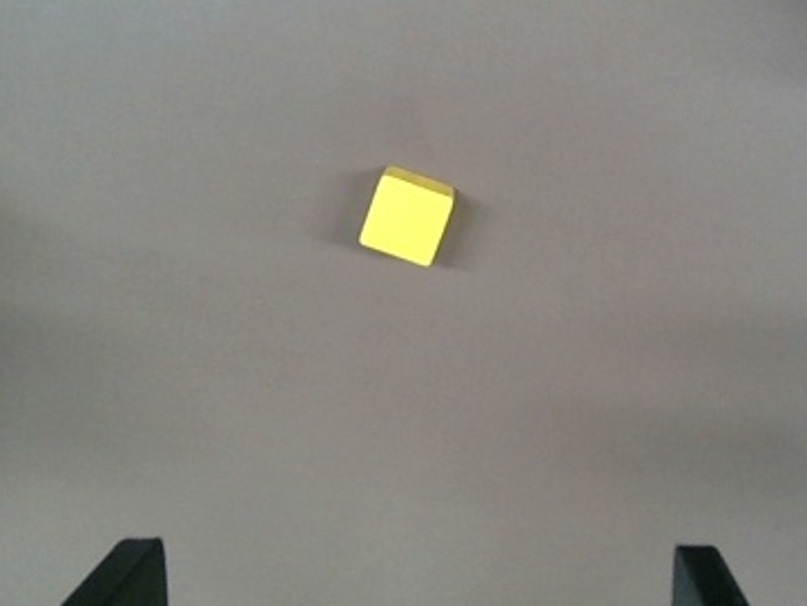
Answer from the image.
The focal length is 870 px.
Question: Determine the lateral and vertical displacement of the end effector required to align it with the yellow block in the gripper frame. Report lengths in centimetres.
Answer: 3.2 cm to the left, 4.3 cm up

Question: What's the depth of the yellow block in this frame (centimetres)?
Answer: 56.4 cm

